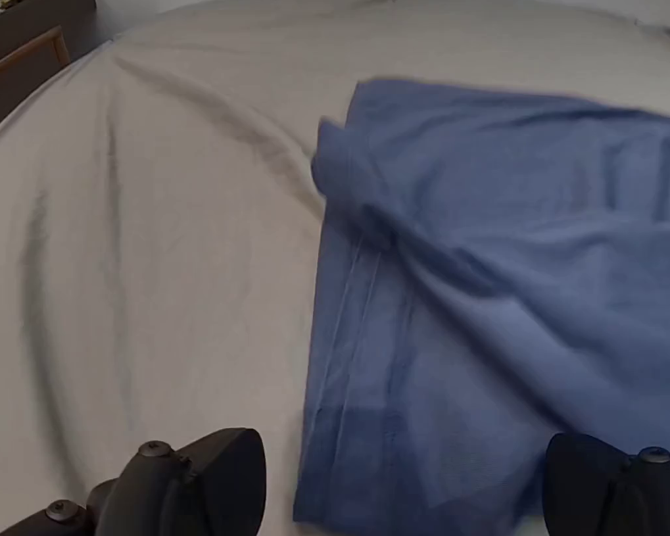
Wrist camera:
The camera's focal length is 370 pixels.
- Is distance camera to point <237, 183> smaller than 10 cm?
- no
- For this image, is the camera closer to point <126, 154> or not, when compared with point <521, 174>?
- no
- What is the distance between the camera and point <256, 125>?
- 28.4 cm
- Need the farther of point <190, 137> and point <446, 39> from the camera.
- point <446, 39>
